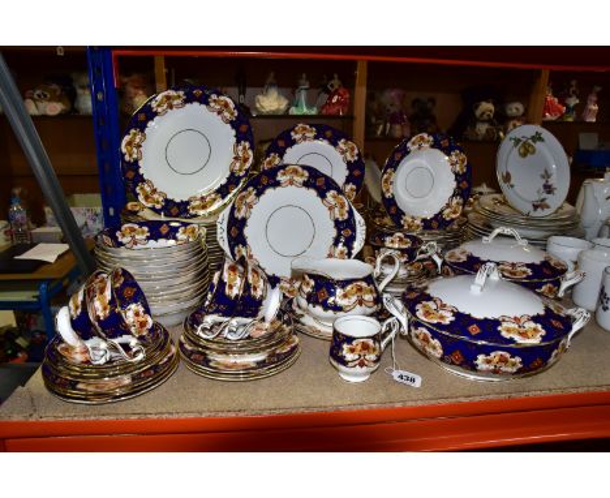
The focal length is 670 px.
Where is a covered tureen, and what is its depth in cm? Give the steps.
Location: (486, 326)
Endpoints: (390, 310), (570, 336)
Size in the image = sqrt((570 - 390)**2 + (336 - 310)**2) = 182 px
Physical size ~ 24.8 cm
Depth = focal length * physical size / size in the image = 670 * 24.8 / 182 = 91.3 cm
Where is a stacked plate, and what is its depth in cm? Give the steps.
Location: (111, 374)
Endpoints: (43, 378), (177, 361)
Size in the image = sqrt((177 - 43)**2 + (378 - 361)**2) = 135 px
Physical size ~ 17.8 cm
Depth = focal length * physical size / size in the image = 670 * 17.8 / 135 = 88.3 cm
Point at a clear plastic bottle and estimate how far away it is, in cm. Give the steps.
Location: (18, 220)
Endpoints: (13, 190), (22, 243)
Size in the image = sqrt((22 - 13)**2 + (243 - 190)**2) = 54 px
Physical size ~ 17.1 cm
Depth = focal length * physical size / size in the image = 670 * 17.1 / 54 = 212.2 cm
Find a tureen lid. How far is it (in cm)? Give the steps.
Location: (488, 309)
Endpoints: (403, 295), (571, 323)
Size in the image = sqrt((571 - 403)**2 + (323 - 295)**2) = 170 px
Physical size ~ 23.4 cm
Depth = focal length * physical size / size in the image = 670 * 23.4 / 170 = 92.2 cm
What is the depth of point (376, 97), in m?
2.334
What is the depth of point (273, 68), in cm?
230.7
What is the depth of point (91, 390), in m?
0.866
